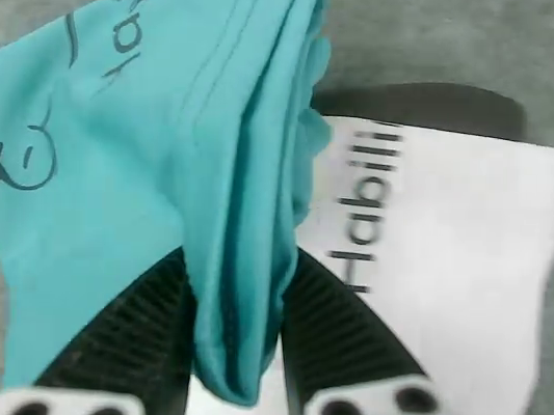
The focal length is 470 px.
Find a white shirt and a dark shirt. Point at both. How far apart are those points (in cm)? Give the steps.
White shirt: at (447, 255), depth: about 23.8 cm
Dark shirt: at (426, 110), depth: about 23.7 cm
Offset across the image: about 7.4 cm
Depth offset = 23.8 - 23.7 = 0.1 cm
Distance = sqrt(offset across the image^2 + depth offset^2) = sqrt(7.4^2 + 0.1^2) = 7.4 cm
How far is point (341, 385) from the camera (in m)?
0.083
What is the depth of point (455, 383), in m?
0.242
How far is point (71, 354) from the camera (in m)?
0.087
